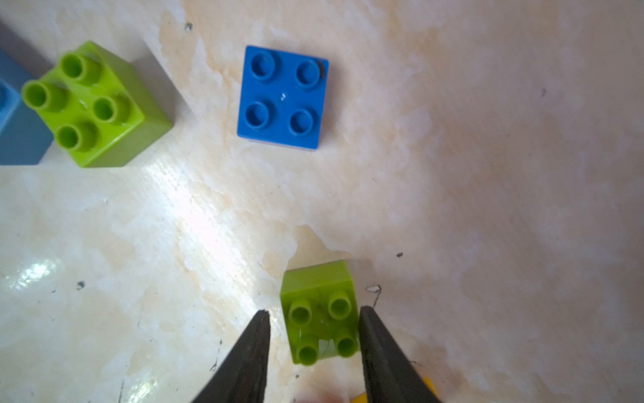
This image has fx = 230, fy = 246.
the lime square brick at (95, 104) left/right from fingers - Left by 8.0 cm.
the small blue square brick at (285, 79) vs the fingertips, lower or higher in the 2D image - Higher.
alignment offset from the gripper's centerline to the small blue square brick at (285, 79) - Left by 1.2 cm and up by 8.6 cm.
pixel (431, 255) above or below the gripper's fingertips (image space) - Above.
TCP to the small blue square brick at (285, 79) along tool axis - 3.3 cm.
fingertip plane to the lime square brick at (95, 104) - 2.3 cm.
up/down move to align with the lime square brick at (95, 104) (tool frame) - Up by 7.8 cm.
